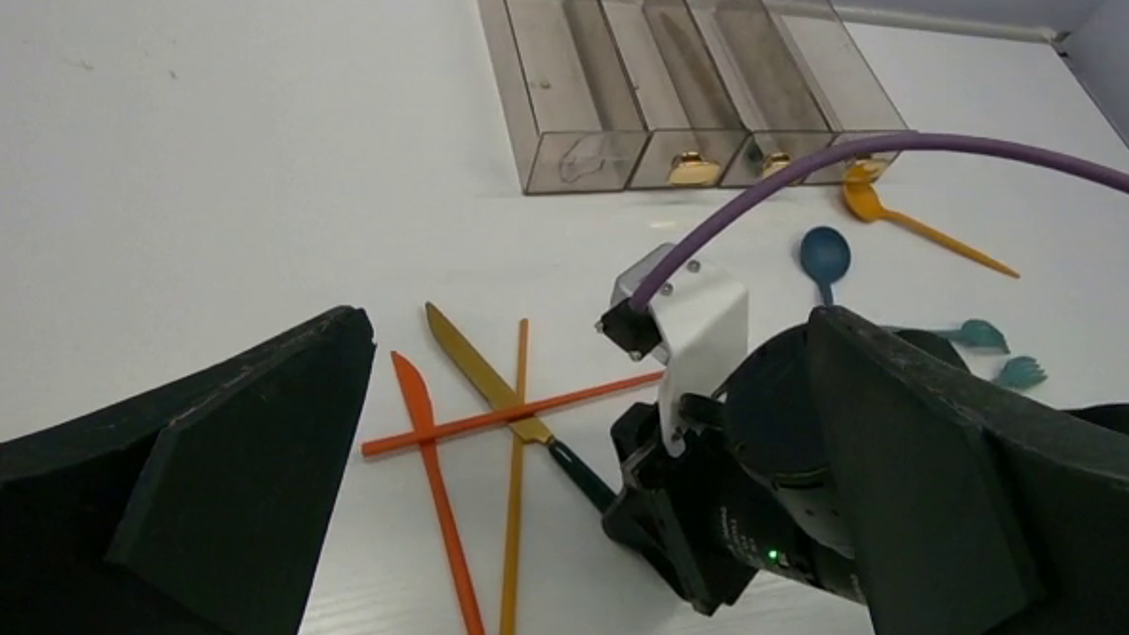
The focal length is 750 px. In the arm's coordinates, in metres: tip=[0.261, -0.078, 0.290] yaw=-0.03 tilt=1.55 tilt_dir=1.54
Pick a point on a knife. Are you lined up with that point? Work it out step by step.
Knife: pixel (531, 430)
Where the gripper would land, going straight down: (448, 615)
Error right in the image ≈ 0.034 m
Error up in the image ≈ 0.100 m
Image right, in the arm's axes = (cos(yaw), sin(yaw)) = (cos(-0.03), sin(-0.03)) = (1.000, -0.030)
Image up, in the arm's axes = (-sin(yaw), cos(yaw)) = (0.030, 1.000)
Move = error right × image right + error up × image up = 0.034 × (1.000, -0.030) + 0.100 × (0.030, 1.000) = (0.037, 0.099) m
Goal = tip + move = (0.261, -0.078) + (0.037, 0.099) = (0.298, 0.021) m
Length of the move = √(0.037² + 0.099²) = 0.106 m
Lined up (within 0.02 m)? 0.106 ≥ 0.02, so no
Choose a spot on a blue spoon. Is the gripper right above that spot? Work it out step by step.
Blue spoon: pixel (824, 248)
Where the gripper would land, going straight down: (448, 615)
Error right in the image ≈ 0.246 m
Error up in the image ≈ 0.264 m
Image right, in the arm's axes = (cos(yaw), sin(yaw)) = (cos(-0.03), sin(-0.03)) = (1.000, -0.030)
Image up, in the arm's axes = (-sin(yaw), cos(yaw)) = (0.030, 1.000)
Move = error right × image right + error up × image up = 0.246 × (1.000, -0.030) + 0.264 × (0.030, 1.000) = (0.254, 0.257) m
Goal = tip + move = (0.261, -0.078) + (0.254, 0.257) = (0.515, 0.179) m
Length of the move = √(0.254² + 0.257²) = 0.361 m
Lined up (within 0.02 m)? 0.361 ≥ 0.02, so no
